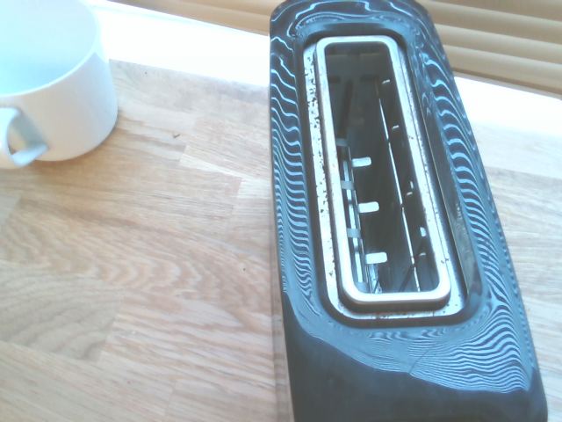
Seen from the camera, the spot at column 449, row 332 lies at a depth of 16.4 cm.
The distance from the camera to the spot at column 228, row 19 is 43.8 cm.
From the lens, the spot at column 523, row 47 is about 39.9 cm away.
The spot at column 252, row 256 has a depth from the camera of 33.6 cm.
